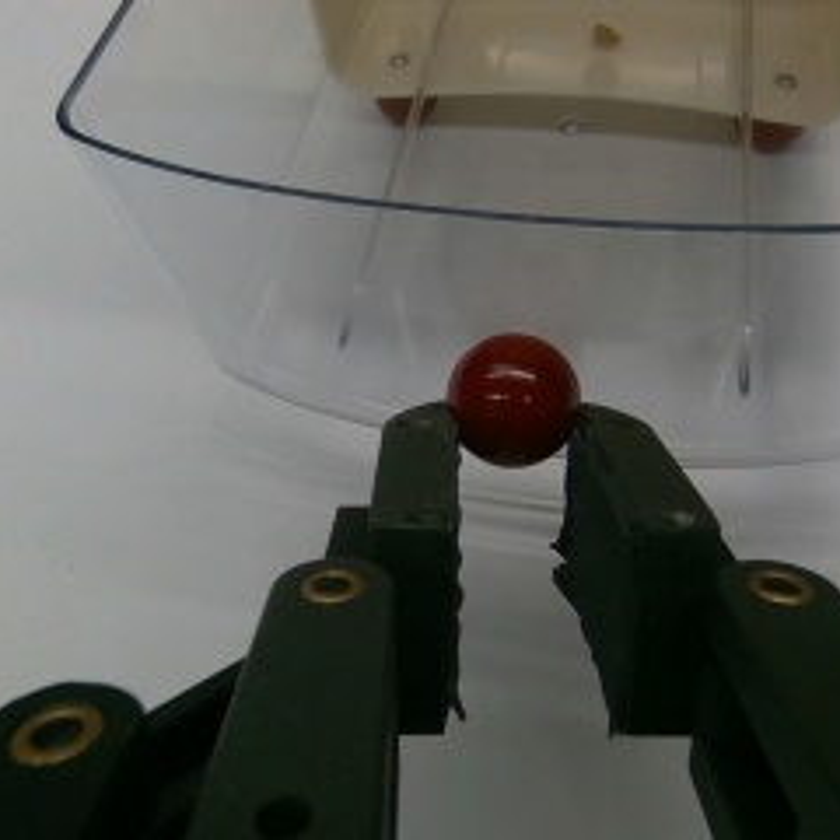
Q: Looking at the red ball knob at column 516, row 386, how wide is it in centimeters? Use a full sentence.
A: The physical width of the red ball knob at column 516, row 386 comes out to 1.7 cm.
Q: Quick one: depth of the red ball knob at column 516, row 386 in centimeters? Use a full sentence.
A: The red ball knob at column 516, row 386 has a depth from the camera of 9.8 cm.
